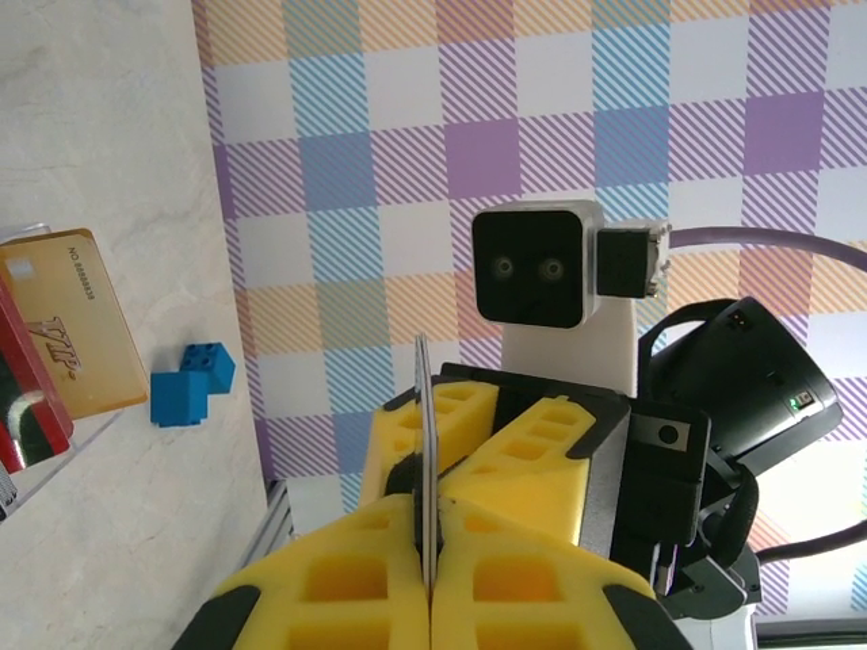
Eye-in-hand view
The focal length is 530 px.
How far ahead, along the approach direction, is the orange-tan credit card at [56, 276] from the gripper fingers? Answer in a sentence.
Depth-wise, along the approach, the orange-tan credit card at [56, 276] lies in front of the fingers by 15.0 cm.
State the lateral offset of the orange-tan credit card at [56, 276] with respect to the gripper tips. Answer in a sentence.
The side offset from the fingertips to the orange-tan credit card at [56, 276] works out to 16.3 cm left.
